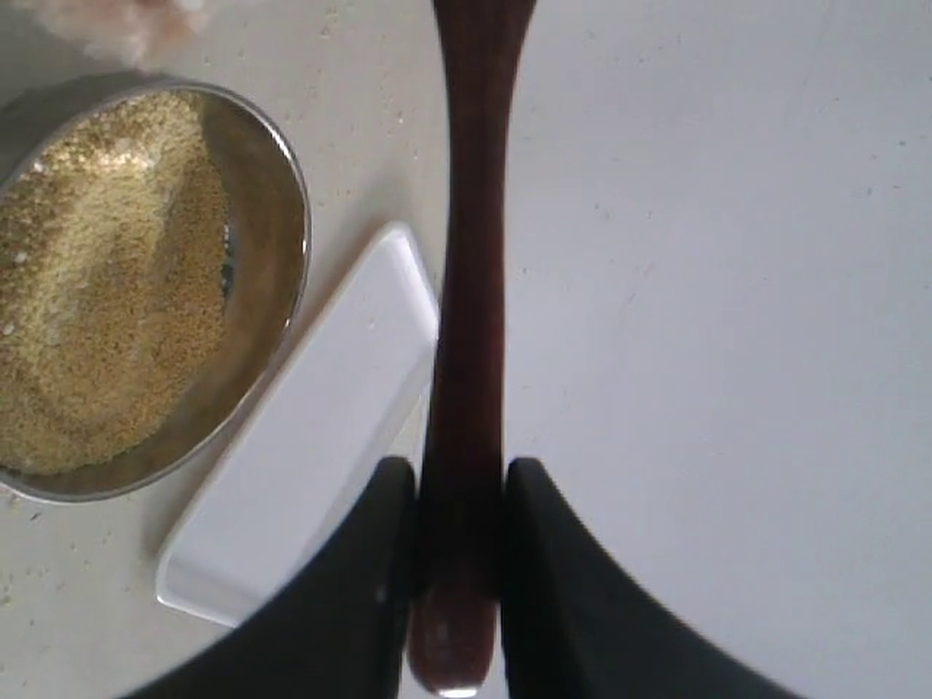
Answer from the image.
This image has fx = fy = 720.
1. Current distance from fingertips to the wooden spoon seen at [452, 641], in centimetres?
2.2 centimetres
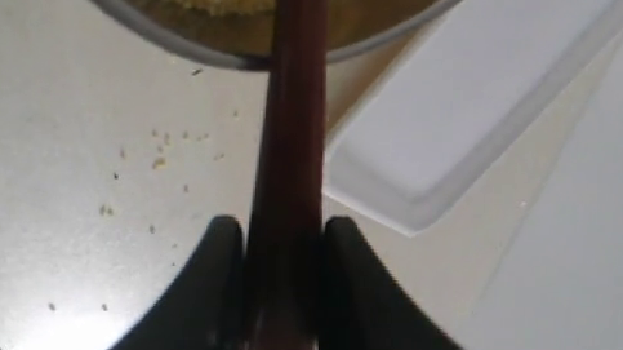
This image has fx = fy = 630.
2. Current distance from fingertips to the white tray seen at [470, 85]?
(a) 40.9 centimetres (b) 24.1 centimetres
b
